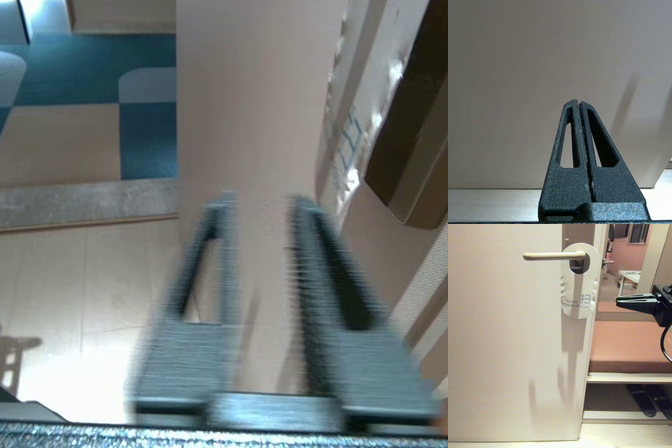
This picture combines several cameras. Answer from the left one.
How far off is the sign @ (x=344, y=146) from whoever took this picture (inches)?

7.5 in.

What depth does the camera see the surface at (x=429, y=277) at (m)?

0.234 m.

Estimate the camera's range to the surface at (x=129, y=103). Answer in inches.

80.3 in.

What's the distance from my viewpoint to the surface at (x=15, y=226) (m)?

1.374 m.

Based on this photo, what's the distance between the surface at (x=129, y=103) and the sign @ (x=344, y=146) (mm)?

2008 mm.

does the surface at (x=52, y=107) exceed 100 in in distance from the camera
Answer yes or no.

No.

